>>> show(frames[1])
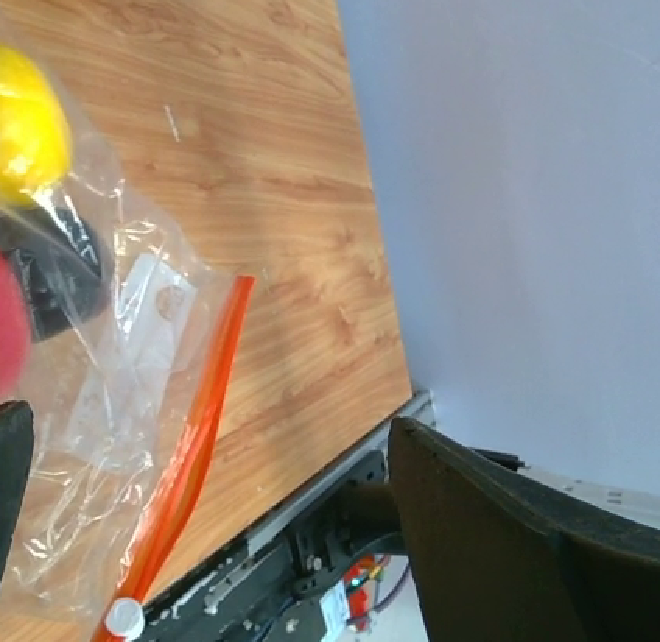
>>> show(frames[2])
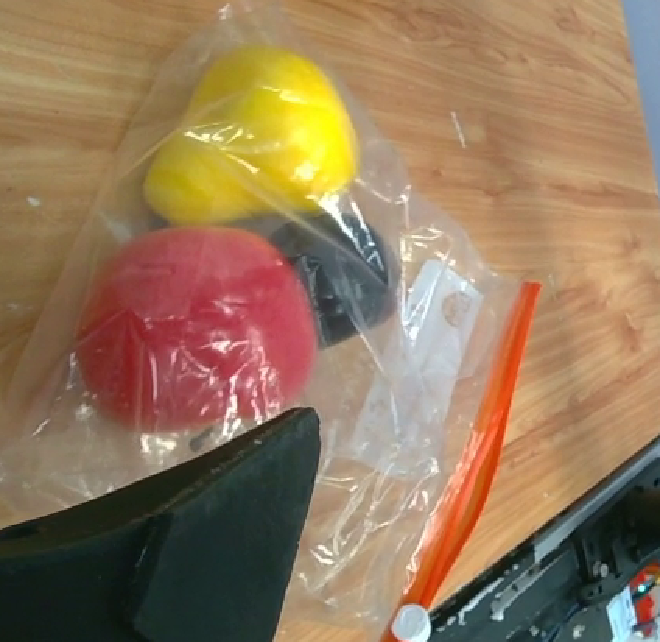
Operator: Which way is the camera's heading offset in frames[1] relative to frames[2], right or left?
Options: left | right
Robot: right
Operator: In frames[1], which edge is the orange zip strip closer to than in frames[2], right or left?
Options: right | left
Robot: left
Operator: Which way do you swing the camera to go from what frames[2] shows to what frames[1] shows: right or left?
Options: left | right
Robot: right
